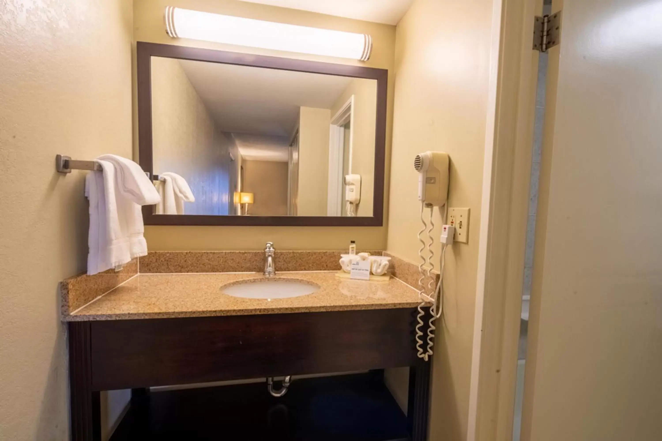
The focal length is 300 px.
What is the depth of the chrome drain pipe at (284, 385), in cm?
133.1
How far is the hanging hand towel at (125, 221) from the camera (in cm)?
94.3
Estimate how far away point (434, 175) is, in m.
1.050
